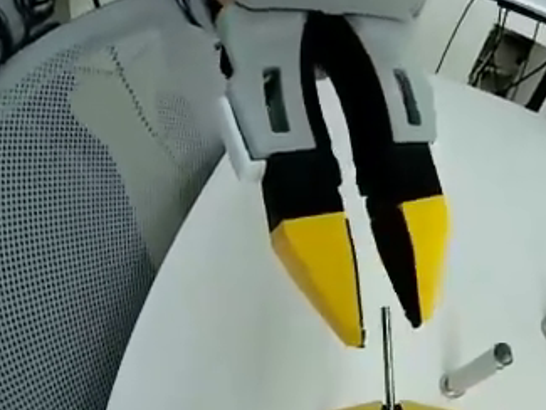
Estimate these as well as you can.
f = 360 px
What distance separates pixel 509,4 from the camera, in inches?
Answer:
Approximately 15.9 inches
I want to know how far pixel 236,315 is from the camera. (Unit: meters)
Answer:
Approximately 0.219 meters
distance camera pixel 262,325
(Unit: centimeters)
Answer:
Approximately 21.5 centimeters
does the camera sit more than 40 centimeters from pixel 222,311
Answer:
No
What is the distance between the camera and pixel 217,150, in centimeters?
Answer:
Approximately 36.0 centimeters
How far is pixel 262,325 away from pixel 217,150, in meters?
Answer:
Approximately 0.201 meters
